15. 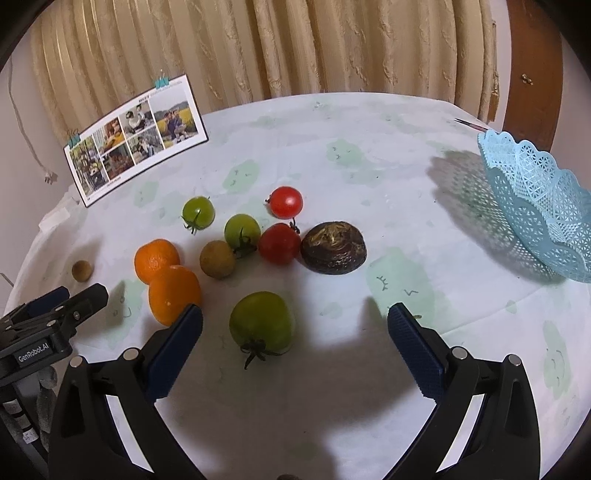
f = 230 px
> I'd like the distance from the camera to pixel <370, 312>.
Its depth is about 0.13 m.
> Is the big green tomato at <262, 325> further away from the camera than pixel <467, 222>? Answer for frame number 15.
no
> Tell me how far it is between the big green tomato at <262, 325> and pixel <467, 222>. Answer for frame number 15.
About 0.19 m.
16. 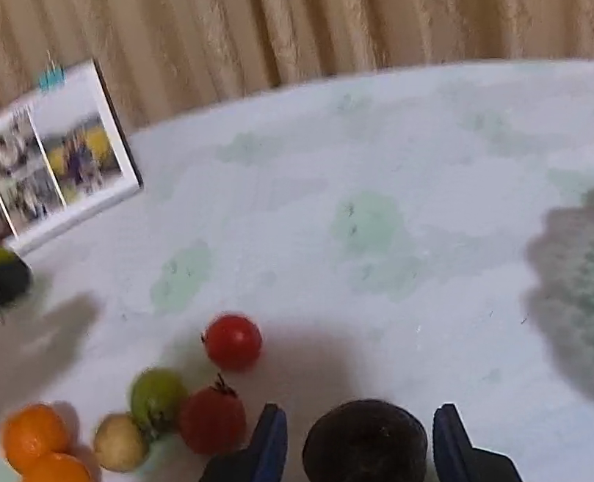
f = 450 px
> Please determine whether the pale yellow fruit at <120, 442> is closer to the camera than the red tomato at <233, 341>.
yes
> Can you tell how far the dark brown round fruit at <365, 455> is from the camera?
That's 0.12 m.
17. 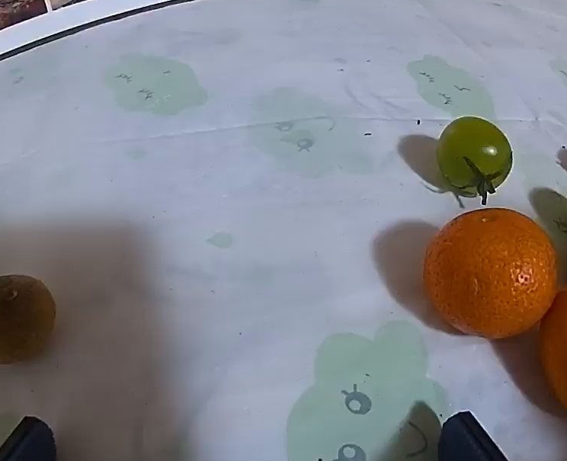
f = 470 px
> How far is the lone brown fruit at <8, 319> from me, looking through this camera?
Looks like 0.11 m.
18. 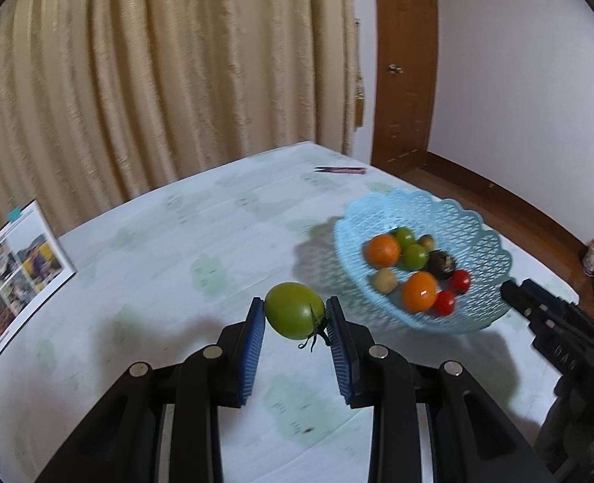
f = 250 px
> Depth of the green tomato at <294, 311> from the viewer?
About 0.11 m from the camera.
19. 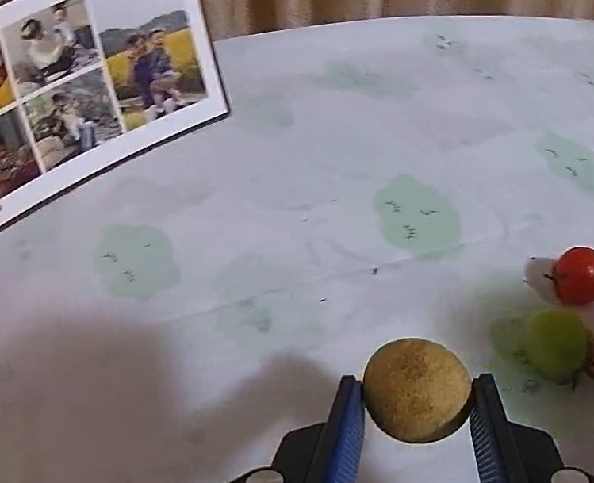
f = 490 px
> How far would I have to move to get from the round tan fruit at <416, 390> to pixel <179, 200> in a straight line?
Around 0.22 m, point to point.
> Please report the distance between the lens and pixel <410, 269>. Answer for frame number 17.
0.15 m from the camera.
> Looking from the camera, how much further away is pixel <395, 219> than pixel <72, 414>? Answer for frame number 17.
It's 0.05 m deeper.
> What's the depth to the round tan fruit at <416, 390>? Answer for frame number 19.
0.11 m from the camera.
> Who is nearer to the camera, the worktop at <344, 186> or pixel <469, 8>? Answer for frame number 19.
The worktop at <344, 186> is closer to the camera.
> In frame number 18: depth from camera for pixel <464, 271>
The camera is 0.24 m from pixel <464, 271>.
